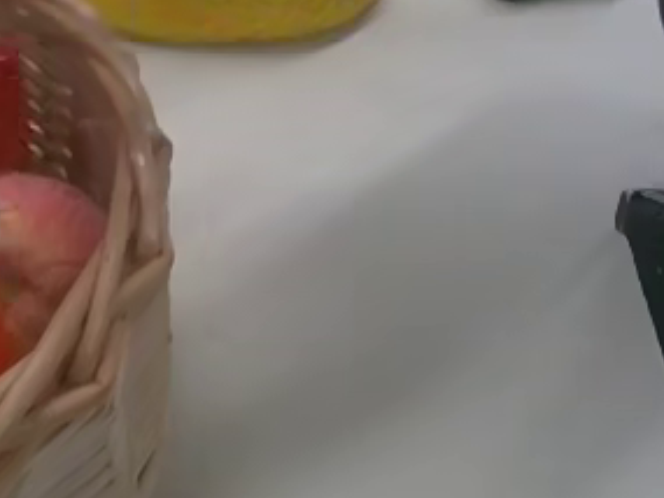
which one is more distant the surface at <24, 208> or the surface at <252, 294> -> the surface at <252, 294>
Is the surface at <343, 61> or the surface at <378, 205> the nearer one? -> the surface at <378, 205>
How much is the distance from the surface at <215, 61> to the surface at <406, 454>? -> about 18.9 cm
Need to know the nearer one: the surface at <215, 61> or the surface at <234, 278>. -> the surface at <234, 278>
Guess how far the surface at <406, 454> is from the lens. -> about 26.1 cm
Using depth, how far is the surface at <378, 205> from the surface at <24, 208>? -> about 14.3 cm
